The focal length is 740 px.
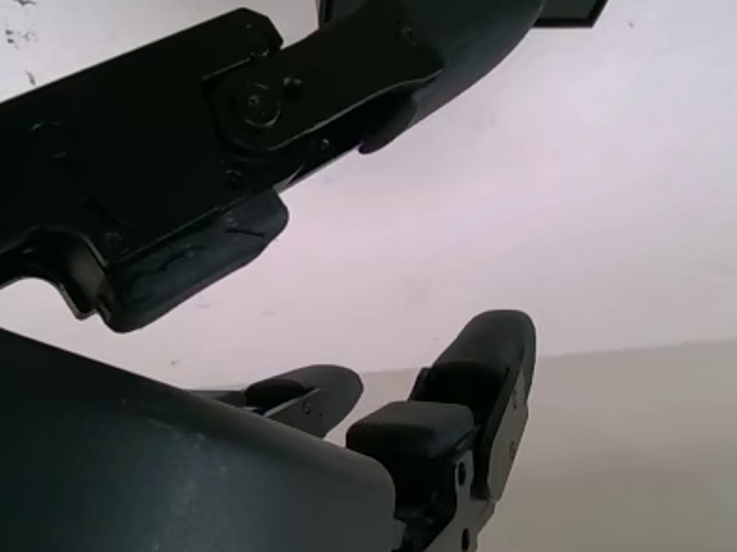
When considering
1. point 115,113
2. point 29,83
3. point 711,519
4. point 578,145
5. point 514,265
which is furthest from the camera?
point 711,519

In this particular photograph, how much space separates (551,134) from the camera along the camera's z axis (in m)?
0.365

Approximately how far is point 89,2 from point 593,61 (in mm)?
202

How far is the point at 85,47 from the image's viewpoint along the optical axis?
0.259m

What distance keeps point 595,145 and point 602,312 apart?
29.3 cm

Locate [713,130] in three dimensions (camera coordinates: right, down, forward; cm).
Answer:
(17.7, -7.5, 38.7)

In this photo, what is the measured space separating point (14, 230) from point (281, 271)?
385 millimetres

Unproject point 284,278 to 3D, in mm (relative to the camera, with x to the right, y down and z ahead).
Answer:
(-54, 2, 471)

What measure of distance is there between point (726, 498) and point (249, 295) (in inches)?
26.70

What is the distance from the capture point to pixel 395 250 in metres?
0.454

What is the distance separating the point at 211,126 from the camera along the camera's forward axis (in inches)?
3.48

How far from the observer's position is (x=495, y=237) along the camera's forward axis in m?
0.462

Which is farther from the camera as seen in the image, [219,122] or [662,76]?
[662,76]

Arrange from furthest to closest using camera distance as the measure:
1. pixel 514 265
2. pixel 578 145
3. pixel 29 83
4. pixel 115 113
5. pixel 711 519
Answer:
1. pixel 711 519
2. pixel 514 265
3. pixel 578 145
4. pixel 29 83
5. pixel 115 113

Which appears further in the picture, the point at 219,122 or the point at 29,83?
the point at 29,83

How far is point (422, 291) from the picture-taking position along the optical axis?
1.736ft

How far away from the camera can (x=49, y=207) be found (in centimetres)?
7.7

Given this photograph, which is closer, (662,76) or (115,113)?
(115,113)

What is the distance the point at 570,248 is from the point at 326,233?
179 millimetres

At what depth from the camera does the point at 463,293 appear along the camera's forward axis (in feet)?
1.801

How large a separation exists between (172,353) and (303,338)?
103mm

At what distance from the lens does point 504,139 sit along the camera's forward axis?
1.183ft

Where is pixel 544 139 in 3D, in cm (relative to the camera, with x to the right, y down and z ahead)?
(8.6, -6.7, 36.8)
